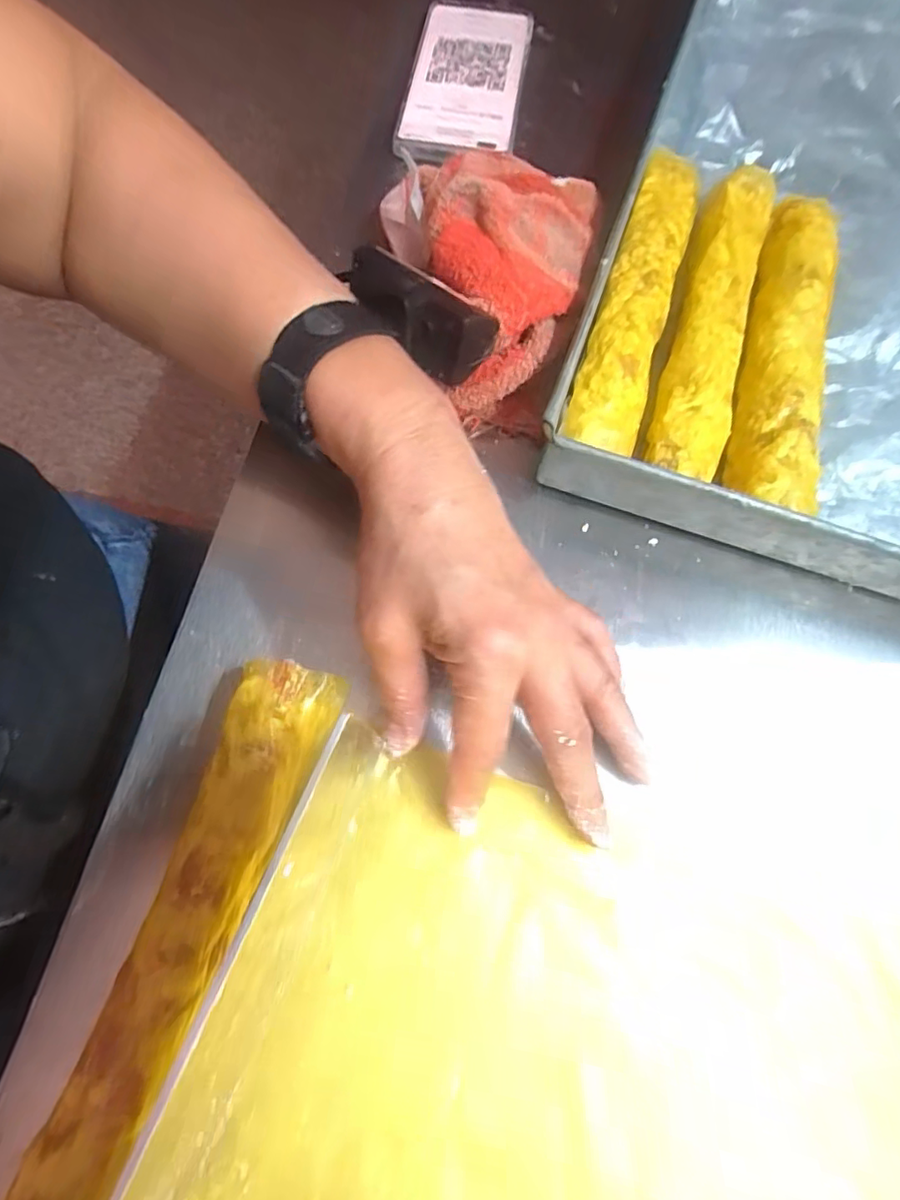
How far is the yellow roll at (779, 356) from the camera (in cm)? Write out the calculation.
Opposite edges: (793, 197), (767, 503)
Physical size ≈ 16.2 cm
Size in pixels = √((793 − 767)² + (503 − 197)²) = 307 px
Focal length ≈ 570 px
Distance from the camera = focal length × physical size / size in pixels = 570 × 16.2 / 307 = 30.1 cm
